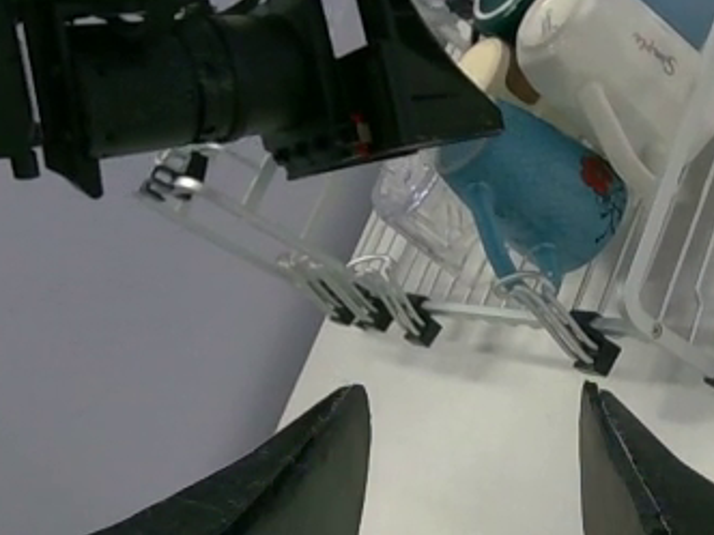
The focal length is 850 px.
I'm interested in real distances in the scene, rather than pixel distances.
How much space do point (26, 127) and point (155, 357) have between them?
0.525m

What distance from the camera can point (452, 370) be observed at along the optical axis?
0.663 meters

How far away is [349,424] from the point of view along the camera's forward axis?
0.130m

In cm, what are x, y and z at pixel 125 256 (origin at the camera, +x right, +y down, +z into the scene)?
(-21.1, -0.9, 83.4)

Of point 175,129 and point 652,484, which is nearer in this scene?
point 652,484

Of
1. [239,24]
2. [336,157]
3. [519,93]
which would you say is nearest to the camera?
[239,24]

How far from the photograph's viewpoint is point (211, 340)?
87.0 centimetres

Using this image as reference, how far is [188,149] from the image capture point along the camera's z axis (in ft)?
1.941

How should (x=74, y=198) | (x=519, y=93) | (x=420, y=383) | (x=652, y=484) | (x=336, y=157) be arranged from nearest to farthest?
1. (x=652, y=484)
2. (x=336, y=157)
3. (x=519, y=93)
4. (x=420, y=383)
5. (x=74, y=198)

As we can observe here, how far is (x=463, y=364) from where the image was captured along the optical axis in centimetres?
65.7

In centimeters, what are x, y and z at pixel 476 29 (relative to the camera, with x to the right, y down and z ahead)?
(8.8, -17.5, 62.3)

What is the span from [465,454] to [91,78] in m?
0.371

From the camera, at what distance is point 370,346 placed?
0.787m

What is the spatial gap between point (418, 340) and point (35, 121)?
33.5 cm

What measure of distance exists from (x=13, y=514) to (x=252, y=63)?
1.848 ft

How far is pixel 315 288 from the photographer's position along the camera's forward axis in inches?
27.27

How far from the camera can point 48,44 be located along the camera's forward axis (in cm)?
34.6

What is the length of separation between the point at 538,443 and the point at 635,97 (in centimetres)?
23.3

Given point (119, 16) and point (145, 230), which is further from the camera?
point (145, 230)

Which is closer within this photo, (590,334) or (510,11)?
(590,334)

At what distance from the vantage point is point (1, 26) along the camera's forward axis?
1.107 feet

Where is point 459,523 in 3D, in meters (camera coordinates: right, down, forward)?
(0.070, 0.177, 0.574)

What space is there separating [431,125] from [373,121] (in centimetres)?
2.8
